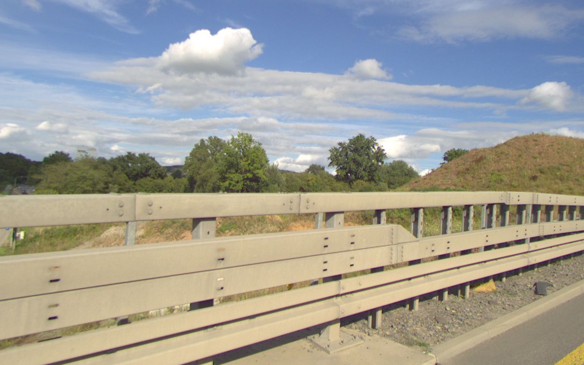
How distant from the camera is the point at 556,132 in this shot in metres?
80.7

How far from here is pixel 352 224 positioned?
3923mm

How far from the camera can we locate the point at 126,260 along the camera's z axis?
43.7 m

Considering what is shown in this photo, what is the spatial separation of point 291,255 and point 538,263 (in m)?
35.4

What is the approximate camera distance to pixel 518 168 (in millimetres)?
72499

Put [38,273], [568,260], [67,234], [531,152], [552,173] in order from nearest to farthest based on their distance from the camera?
[568,260] → [38,273] → [67,234] → [552,173] → [531,152]

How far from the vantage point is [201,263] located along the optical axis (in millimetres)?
43136

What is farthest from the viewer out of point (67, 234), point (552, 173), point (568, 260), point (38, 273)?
point (552, 173)

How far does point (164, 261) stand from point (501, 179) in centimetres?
5437

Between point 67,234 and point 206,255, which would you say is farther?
point 67,234

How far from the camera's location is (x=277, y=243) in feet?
145

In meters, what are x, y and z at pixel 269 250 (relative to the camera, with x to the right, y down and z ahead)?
(-2.29, 6.49, 43.73)

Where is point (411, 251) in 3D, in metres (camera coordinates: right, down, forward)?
(6.39, 3.58, 23.85)

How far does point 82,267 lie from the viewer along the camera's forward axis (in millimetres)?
41636

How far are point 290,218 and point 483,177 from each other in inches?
1659

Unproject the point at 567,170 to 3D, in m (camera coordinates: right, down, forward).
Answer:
(42.36, -1.83, 69.17)

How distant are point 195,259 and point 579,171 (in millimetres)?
59719

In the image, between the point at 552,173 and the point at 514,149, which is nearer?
the point at 552,173

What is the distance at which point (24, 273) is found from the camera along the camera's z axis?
40337 mm

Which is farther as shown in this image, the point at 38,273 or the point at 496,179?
the point at 496,179

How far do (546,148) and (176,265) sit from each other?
6477cm

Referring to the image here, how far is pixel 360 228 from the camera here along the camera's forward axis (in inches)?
150

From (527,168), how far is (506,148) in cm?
789
